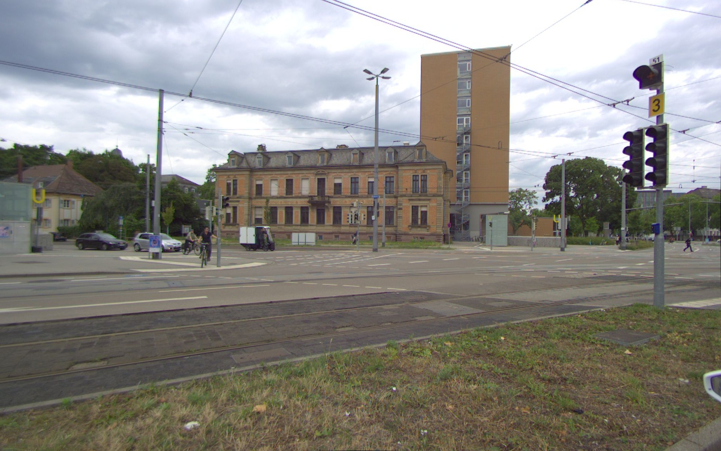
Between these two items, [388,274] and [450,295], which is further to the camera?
[388,274]

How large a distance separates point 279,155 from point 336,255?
39953 millimetres

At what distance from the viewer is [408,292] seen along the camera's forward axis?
9019 mm

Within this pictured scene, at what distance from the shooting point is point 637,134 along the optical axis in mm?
7122

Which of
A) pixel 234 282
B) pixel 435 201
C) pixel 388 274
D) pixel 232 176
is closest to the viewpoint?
pixel 234 282

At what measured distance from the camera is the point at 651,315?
652cm

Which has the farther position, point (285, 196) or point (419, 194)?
point (285, 196)

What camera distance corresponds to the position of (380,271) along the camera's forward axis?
14106 mm

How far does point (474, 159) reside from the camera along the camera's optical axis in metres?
75.9

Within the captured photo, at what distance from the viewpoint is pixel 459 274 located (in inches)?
536

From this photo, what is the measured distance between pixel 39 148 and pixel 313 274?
92.1 metres

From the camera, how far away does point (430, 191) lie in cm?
5057

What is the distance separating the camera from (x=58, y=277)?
1166cm

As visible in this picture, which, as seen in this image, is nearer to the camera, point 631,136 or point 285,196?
point 631,136

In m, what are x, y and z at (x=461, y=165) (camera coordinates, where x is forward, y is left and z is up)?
(74.42, -19.83, 12.16)

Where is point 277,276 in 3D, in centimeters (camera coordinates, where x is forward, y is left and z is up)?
(1211, 280, -152)

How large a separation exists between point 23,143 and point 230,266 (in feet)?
284

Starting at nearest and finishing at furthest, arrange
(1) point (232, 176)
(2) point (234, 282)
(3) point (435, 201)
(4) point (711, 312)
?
(4) point (711, 312)
(2) point (234, 282)
(3) point (435, 201)
(1) point (232, 176)

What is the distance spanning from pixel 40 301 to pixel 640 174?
12.1 metres

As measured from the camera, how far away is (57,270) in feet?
42.9

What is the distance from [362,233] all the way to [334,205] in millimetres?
7423

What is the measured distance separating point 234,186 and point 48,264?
45.4 meters

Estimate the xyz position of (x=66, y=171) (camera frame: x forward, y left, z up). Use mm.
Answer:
(65675, 52675, 9680)
